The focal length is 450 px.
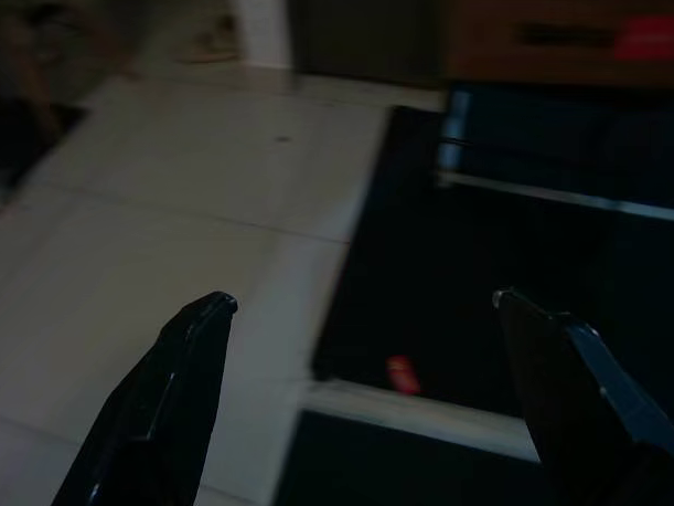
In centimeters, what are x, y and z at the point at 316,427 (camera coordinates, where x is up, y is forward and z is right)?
(-31.0, 81.3, -3.7)

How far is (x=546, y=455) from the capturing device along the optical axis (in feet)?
0.282

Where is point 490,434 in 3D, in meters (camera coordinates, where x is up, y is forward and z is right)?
(-0.315, 0.793, 0.266)

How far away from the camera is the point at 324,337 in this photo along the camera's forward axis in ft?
2.981

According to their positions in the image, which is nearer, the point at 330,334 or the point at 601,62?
the point at 601,62

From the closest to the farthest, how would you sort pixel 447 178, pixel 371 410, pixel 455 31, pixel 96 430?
pixel 96 430 → pixel 455 31 → pixel 371 410 → pixel 447 178

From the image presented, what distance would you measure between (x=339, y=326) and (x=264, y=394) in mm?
195

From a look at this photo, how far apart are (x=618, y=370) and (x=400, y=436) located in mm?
786

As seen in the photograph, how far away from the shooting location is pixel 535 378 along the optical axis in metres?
0.090

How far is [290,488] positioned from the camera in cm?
76.2

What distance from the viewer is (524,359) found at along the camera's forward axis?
0.311ft

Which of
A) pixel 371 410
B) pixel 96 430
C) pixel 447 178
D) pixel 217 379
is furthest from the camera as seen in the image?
pixel 447 178

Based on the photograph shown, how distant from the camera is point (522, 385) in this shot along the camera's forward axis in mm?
97

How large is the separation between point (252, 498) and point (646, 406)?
0.820 m

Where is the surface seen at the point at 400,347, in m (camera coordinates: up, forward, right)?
(-0.184, 0.891, 0.125)

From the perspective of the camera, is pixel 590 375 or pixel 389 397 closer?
pixel 590 375

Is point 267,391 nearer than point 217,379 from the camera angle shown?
No

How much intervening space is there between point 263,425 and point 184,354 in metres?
0.811

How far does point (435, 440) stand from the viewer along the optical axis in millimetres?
791

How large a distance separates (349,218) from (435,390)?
45.3 centimetres

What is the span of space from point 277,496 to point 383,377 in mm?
271

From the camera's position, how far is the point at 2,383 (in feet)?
2.892

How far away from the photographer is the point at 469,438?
2.598ft
